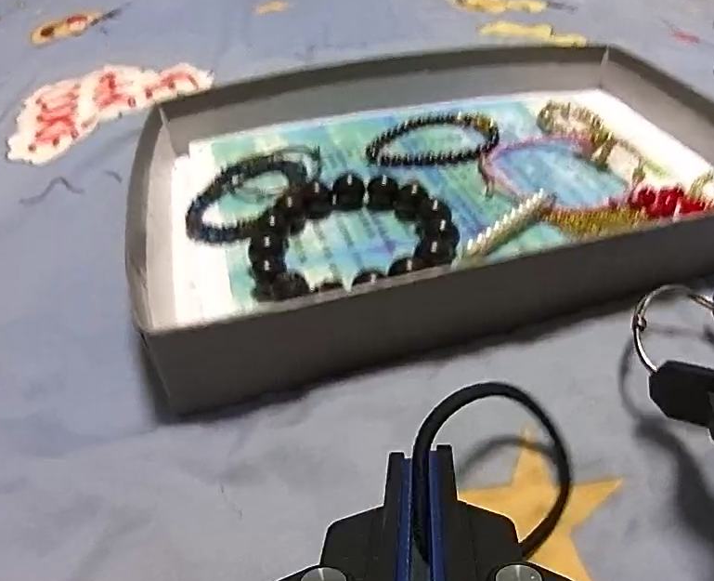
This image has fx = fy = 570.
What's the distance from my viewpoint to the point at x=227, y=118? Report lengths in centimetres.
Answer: 30.7 centimetres
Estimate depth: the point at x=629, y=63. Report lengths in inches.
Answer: 12.8 inches
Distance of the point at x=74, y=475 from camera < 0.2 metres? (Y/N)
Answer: Y
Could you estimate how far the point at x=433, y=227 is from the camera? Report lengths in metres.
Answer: 0.221 metres
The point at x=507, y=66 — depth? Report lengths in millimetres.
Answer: 332 millimetres
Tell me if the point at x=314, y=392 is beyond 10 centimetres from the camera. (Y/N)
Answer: Y
